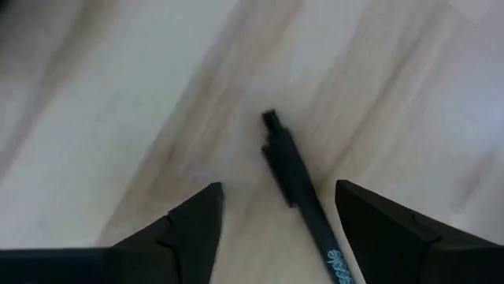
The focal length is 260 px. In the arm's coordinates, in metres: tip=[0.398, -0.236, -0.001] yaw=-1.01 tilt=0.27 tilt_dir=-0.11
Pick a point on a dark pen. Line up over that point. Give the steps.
Dark pen: at (293, 177)
Where the gripper would land: (276, 188)
Offset right in the picture ~ 0.007 m
Offset up in the picture ~ 0.005 m
Picture right, in the arm's axes = (cos(yaw), sin(yaw)) = (cos(-1.01), sin(-1.01)) = (0.532, -0.847)
Picture up, in the arm's axes = (-sin(yaw), cos(yaw)) = (0.847, 0.532)
Move = offset right * picture right + offset up * picture up = 0.007 * (0.532, -0.847) + 0.005 * (0.847, 0.532) = (0.008, -0.003) m
Goal = tip + move = (0.398, -0.236) + (0.008, -0.003) = (0.406, -0.239) m
Length of the move = sqrt(0.008**2 + (-0.003)**2) = 0.009 m
Lined up to begin with (within 0.02 m)? 0.009 < 0.02, so yes
